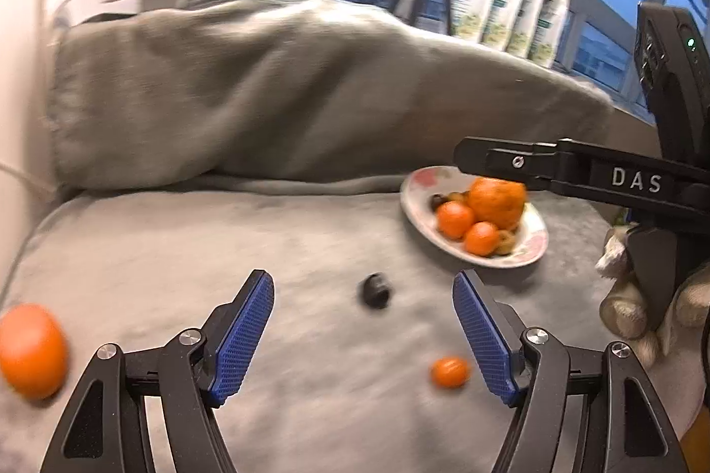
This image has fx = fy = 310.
> Hey, how wide's the dark fruit near (x=376, y=290) (cm)?
About 2.9 cm across.
> Distance of the heaped grey blanket near (x=293, y=84) from the lens (cm)?
Close to 28.5 cm.
> If I'm looking through this camera, how far away is the flowered plate near (x=533, y=249) (cm)?
Roughly 30.0 cm.
